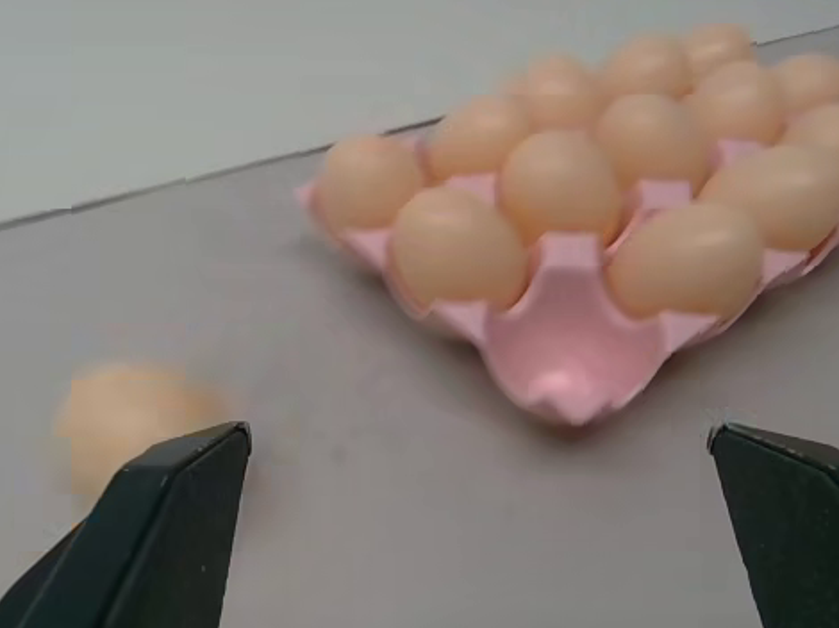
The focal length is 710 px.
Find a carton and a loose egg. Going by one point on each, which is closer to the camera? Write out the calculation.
Carton: pixel (577, 357), depth ≈ 20.9 cm
Loose egg: pixel (129, 418), depth ≈ 16.3 cm
Comparison: 16.3 < 20.9
Answer: loose egg
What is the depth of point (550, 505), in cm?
18.7
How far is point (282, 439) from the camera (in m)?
0.202
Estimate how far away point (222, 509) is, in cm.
8.9
